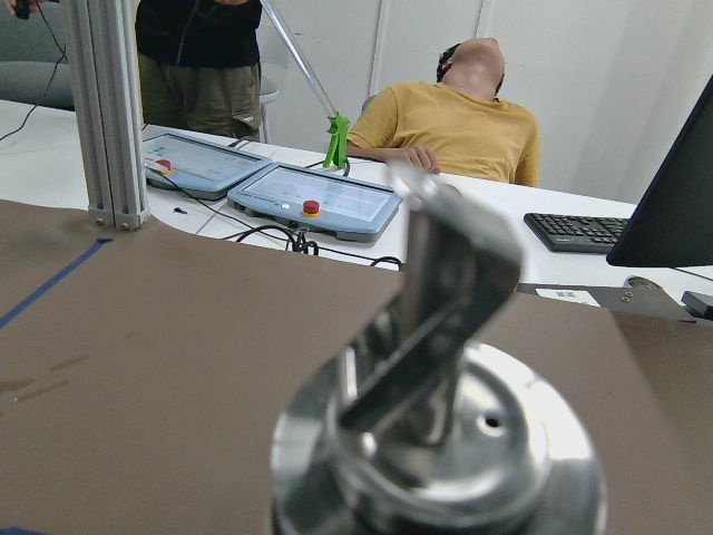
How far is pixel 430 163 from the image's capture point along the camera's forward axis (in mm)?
1239

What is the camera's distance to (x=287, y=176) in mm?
1056

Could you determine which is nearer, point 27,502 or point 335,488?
point 335,488

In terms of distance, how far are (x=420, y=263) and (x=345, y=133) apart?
1.04 metres

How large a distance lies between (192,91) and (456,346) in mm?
1600

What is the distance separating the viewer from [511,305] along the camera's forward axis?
1.983ft

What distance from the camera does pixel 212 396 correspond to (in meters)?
0.43

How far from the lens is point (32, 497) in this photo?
335 millimetres

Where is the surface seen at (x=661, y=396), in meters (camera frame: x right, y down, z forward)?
(0.295, 0.127, 0.499)

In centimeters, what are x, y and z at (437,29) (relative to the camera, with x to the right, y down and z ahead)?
(34.4, -102.3, 222.9)

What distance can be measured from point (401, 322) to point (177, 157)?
101.2 centimetres

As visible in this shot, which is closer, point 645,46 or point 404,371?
point 404,371

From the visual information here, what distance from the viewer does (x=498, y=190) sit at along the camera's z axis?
122.1cm

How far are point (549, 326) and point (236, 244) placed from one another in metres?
0.39

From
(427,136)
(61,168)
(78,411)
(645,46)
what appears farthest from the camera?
(645,46)

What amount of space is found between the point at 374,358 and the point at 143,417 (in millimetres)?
284

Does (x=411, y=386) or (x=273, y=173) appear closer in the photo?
(x=411, y=386)

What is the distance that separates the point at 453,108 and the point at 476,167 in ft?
0.66

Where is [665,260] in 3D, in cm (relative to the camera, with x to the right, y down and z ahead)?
(39.4, -0.7, 65.9)

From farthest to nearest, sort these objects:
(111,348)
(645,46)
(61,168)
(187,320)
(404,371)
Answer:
(645,46) > (61,168) > (187,320) > (111,348) > (404,371)

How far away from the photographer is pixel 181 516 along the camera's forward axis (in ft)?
1.11

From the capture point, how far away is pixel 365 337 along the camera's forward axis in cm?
20.6

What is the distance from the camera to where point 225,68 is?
1538mm
